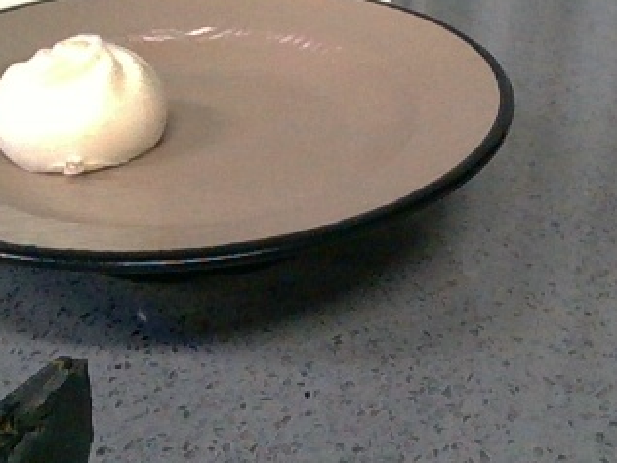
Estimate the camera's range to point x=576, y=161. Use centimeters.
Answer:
~32.2 cm
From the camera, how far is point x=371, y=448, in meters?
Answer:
~0.190 m
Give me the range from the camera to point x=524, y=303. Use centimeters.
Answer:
~23.9 cm
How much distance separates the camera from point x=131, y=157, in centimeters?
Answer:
~26.1 cm
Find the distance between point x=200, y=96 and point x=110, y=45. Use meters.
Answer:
~0.054 m
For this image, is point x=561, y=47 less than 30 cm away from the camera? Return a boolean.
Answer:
false
